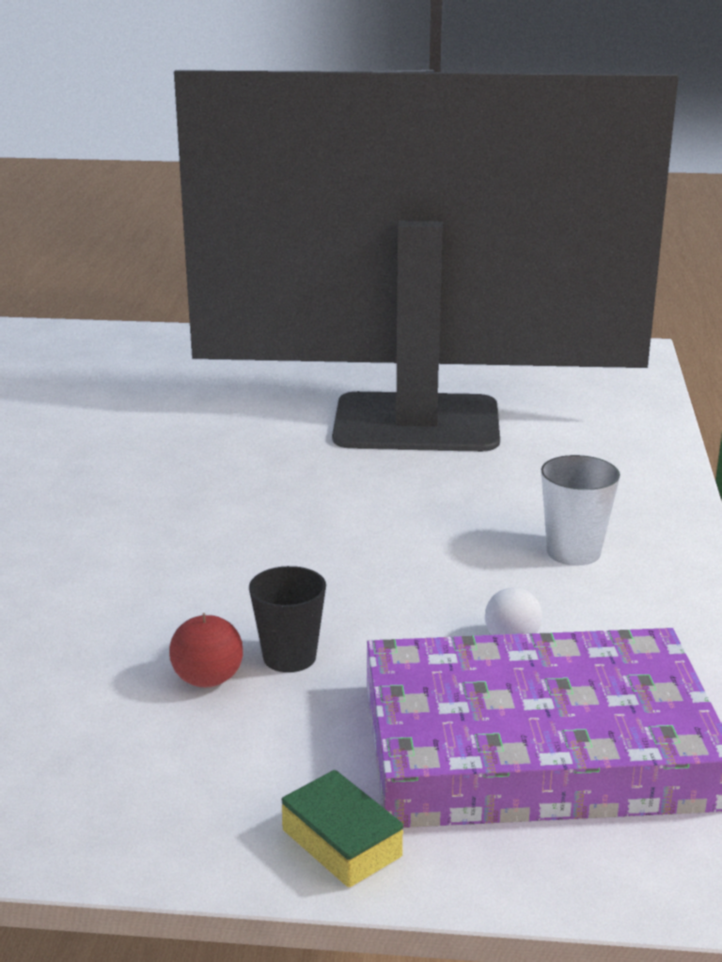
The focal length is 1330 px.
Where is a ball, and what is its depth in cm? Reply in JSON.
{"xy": [513, 612], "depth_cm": 129.0}
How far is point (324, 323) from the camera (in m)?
1.731
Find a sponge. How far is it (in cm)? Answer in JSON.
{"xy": [342, 828], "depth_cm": 103.6}
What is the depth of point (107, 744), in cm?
118.4
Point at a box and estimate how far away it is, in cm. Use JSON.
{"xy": [541, 727], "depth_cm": 111.8}
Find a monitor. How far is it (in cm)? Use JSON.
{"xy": [423, 229], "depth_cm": 164.0}
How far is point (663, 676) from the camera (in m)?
1.183
